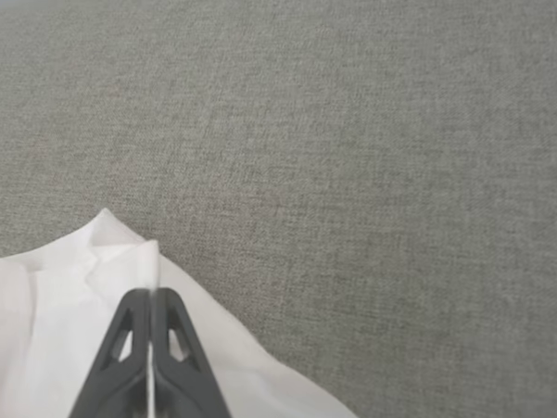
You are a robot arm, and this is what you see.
Q1. Okay, the sleeve at (19, 329) versus the spot at (203, 96): which one's closer to the camera? Reply in plain English.
A1. Should be the sleeve at (19, 329).

Q2. How far is the spot at (181, 240) from the sleeve at (19, 329), in m? Reply in plain English.
A2. About 0.063 m, straight-line.

Q3. What distance separates the spot at (84, 133) from the camera, in m? Reply in plain English.
A3. The depth is 0.185 m.

Q4. What's the distance from my viewpoint to the spot at (505, 117), in m? Reply in plain English.
A4. 0.158 m or so.

